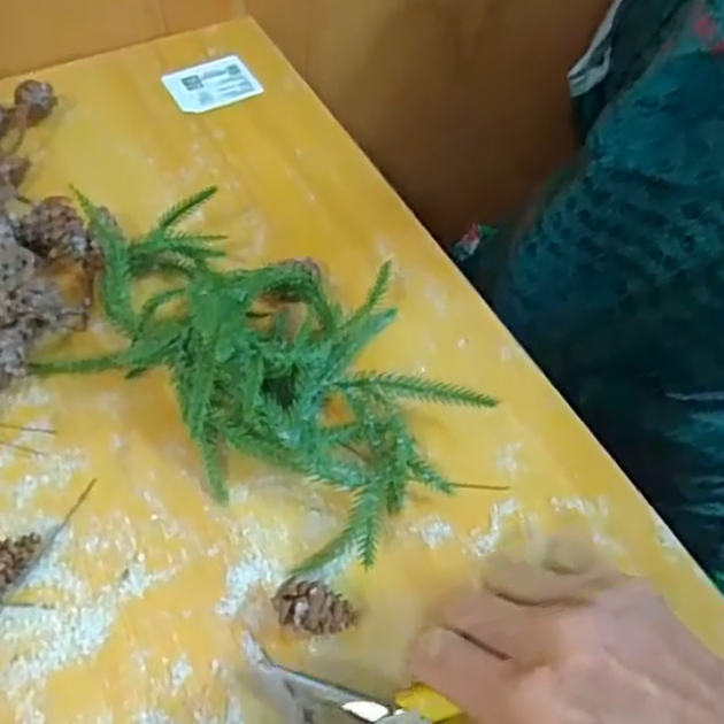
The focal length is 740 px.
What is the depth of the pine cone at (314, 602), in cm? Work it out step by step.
Edge pixels: (272, 596), (357, 619)
True span ≈ 3.7 cm
Apparent span = √((357 - 272)² + (619 - 596)²) = 88 px
Depth = focal length · true span / apparent span = 740 · 3.7 / 88 = 31.1 cm
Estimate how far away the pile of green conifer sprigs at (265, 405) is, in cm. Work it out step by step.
Edge pixels: (77, 193), (451, 491)
True span ≈ 24.2 cm
Apparent span = √((451 - 77)² + (491 - 193)²) = 478 px
Depth = focal length · true span / apparent span = 740 · 24.2 / 478 = 37.5 cm
